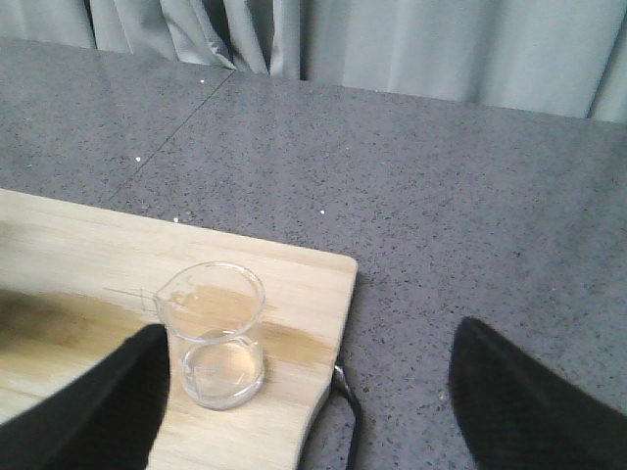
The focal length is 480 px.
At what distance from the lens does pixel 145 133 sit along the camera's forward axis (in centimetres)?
48.9

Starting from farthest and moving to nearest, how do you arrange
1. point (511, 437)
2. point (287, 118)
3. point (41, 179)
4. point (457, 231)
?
point (287, 118) → point (41, 179) → point (457, 231) → point (511, 437)

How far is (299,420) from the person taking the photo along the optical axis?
24.2 cm

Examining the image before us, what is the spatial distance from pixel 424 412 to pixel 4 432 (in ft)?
0.775

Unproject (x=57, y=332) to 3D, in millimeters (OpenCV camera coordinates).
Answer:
(-149, 62, 277)

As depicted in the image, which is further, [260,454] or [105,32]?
[105,32]

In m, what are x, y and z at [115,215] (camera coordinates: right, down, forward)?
(-0.150, -0.006, 0.358)

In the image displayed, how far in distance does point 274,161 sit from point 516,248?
228mm

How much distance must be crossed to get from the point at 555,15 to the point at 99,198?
1.603ft

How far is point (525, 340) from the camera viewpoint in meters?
0.310

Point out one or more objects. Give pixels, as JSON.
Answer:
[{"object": "beaker", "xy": [217, 334]}]

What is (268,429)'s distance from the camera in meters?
0.238

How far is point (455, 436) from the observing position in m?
0.258

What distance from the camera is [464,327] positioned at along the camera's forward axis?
10.8cm

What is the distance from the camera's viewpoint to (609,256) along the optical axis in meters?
0.377

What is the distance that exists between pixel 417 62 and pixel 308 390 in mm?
435

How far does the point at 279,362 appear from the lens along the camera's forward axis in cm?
26.7

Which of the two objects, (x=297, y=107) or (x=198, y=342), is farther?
(x=297, y=107)
